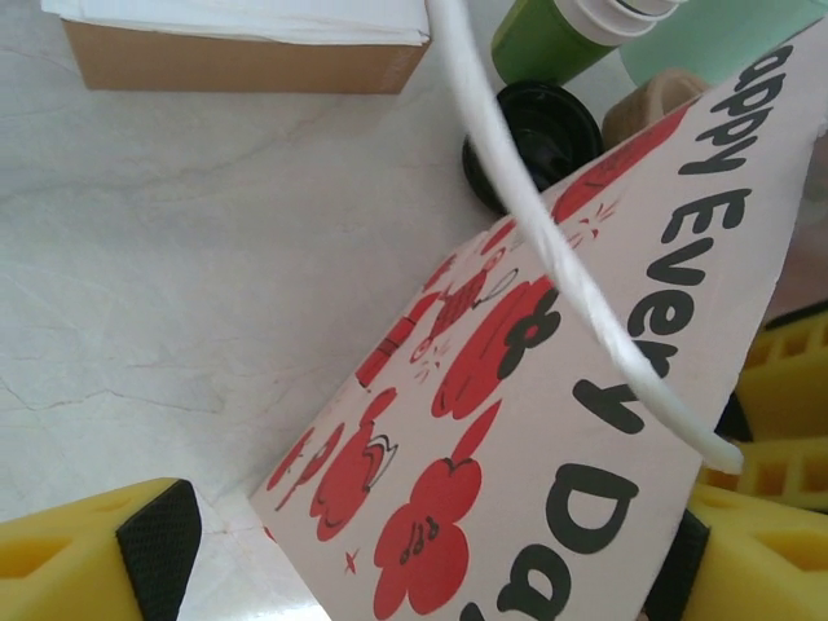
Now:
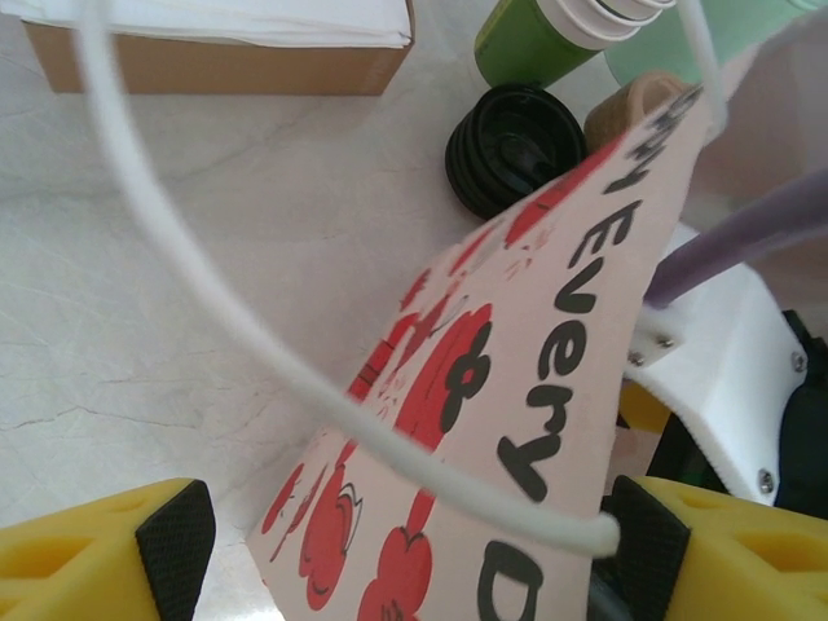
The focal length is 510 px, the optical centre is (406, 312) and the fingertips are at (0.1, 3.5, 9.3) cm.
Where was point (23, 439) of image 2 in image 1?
[54, 419]
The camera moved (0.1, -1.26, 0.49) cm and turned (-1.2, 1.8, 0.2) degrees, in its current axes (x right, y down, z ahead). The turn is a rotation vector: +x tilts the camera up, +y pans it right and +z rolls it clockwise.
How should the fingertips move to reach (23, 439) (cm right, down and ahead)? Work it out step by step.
In image 1: (54, 419)
Lens distortion: small
Without the rotation = (54, 419) rotated by (1.2, -1.8, -0.2) degrees = (32, 411)
Shift in y = 411 - 439 = -28 px
Pixels from centre = 411 - 312 = 99 px
Depth = (focal length * move down - pixels from centre * move ahead) / shift = (510 * (-1.26) - 99 * 0.49) / (-28) = (-642.6 - 48.51) / (-28) = -691.11 / (-28) = 24.7 cm
Right of the camera: about -18.8 cm
Down from the camera: about 6.2 cm
From the fingertips = (right, down, depth) - fingertips = (-18.8, 6.2, 24.7) - (0.1, 3.5, 9.3) = (-18.9, 2.7, 15.4) cm
Would the fingertips close on that exact spot? no
